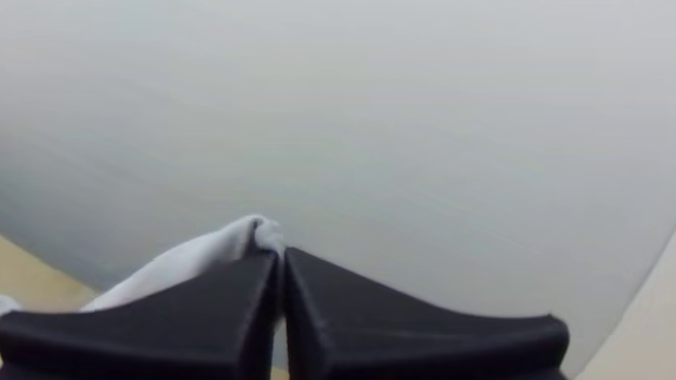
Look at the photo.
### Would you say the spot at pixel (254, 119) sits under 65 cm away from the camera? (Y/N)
Y

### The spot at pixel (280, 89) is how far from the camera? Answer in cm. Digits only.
48.6

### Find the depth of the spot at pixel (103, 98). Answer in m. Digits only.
0.486

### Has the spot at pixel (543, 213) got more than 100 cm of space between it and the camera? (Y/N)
N

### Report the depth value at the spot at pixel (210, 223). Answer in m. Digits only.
0.549

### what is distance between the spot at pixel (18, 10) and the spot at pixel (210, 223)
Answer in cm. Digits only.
45.8

